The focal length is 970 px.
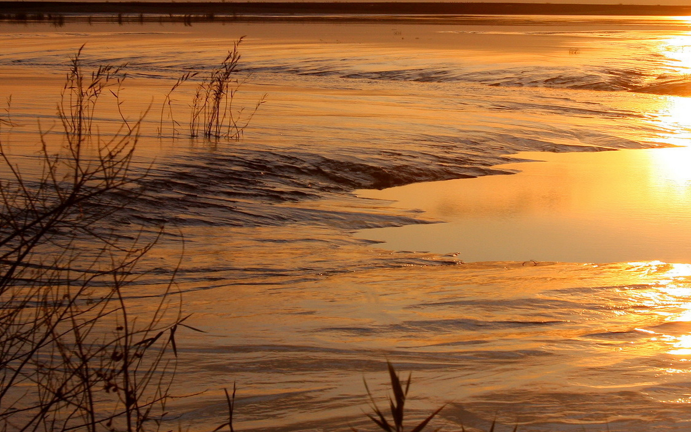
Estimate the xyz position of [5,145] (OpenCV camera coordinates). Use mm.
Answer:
(-3917, -822, 11598)

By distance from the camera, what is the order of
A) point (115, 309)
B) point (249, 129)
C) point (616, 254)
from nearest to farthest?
1. point (115, 309)
2. point (616, 254)
3. point (249, 129)

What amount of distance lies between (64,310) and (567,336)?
3.08 m

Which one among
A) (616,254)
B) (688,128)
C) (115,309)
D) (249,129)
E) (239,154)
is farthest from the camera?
(688,128)

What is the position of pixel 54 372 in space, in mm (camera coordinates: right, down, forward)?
(-1419, 763, 4957)

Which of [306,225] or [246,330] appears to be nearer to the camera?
[246,330]

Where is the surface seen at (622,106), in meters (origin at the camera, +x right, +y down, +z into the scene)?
(6.25, -2.47, 21.44)

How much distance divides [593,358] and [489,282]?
1797 mm

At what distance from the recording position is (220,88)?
566 inches

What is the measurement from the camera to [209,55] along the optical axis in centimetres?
3193

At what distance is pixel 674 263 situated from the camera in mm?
8193

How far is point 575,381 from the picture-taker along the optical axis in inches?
208

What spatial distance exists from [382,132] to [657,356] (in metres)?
9.57

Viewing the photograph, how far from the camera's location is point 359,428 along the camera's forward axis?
4.71 metres

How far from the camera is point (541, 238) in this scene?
9262 millimetres

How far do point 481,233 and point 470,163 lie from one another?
4.09m

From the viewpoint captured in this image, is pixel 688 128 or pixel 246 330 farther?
pixel 688 128

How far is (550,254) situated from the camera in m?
8.65

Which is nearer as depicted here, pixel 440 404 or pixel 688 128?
pixel 440 404

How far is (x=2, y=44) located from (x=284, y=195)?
29.7m

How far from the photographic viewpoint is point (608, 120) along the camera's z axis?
18703 mm

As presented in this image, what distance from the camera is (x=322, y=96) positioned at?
2086 cm

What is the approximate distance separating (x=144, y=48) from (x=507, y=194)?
25718 mm
